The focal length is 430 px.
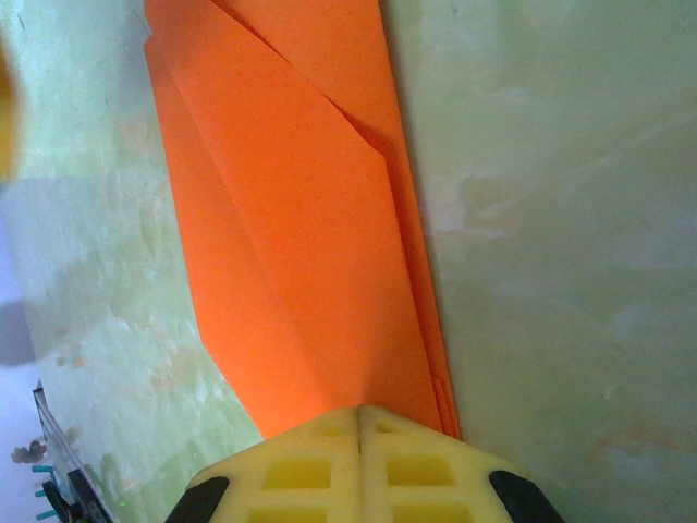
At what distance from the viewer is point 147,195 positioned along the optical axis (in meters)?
0.16

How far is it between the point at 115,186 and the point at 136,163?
3.1 centimetres

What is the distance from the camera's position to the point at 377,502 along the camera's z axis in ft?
0.19

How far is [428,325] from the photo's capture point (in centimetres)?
7.6

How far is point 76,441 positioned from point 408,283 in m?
0.47

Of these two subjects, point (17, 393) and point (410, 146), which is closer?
point (410, 146)

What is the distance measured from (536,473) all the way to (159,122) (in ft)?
0.46

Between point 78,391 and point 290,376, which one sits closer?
point 290,376

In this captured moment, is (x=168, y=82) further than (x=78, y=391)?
No

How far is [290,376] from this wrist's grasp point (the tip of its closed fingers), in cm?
2.7

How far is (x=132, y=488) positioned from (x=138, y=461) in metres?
0.04

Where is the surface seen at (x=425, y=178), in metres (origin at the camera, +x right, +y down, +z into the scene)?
(0.013, -0.014, 0.072)

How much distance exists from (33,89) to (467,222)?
0.30 m

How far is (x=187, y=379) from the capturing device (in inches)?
6.60

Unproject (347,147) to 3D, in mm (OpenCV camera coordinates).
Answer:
(-1, -21, 79)

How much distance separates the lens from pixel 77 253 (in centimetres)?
25.5

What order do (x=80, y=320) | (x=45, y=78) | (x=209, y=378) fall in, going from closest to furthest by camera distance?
1. (x=209, y=378)
2. (x=45, y=78)
3. (x=80, y=320)

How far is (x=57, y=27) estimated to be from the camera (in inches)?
7.81

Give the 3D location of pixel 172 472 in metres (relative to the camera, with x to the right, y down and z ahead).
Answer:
(-0.089, 0.104, 0.208)

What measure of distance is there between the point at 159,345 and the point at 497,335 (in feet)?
0.52

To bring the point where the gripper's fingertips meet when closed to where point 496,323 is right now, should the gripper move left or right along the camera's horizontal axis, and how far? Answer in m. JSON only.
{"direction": "right", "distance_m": 0.021}

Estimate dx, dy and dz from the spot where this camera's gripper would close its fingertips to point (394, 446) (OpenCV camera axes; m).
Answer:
(0.006, -0.005, -0.020)

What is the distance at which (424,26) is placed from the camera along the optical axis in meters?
0.07

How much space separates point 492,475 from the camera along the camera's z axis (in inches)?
2.47

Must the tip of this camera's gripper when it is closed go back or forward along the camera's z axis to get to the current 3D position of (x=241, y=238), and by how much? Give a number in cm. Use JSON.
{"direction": "forward", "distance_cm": 2.3}

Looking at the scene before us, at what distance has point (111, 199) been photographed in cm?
19.1

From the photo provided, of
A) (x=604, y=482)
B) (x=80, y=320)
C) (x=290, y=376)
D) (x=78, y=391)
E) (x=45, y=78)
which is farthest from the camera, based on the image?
(x=78, y=391)
